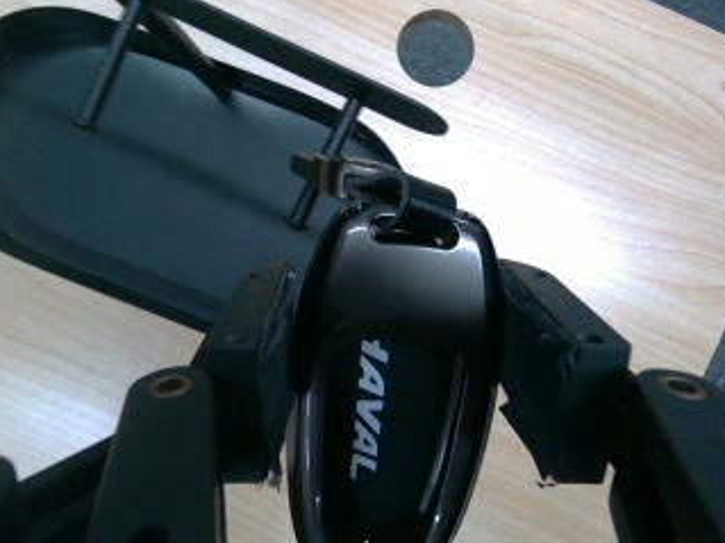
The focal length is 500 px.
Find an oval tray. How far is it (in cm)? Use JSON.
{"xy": [39, 144], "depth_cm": 31.8}
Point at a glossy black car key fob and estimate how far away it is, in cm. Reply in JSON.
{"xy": [392, 382], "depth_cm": 9.0}
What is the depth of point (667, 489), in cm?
5.5
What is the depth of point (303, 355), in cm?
9.2
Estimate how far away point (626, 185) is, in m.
0.32
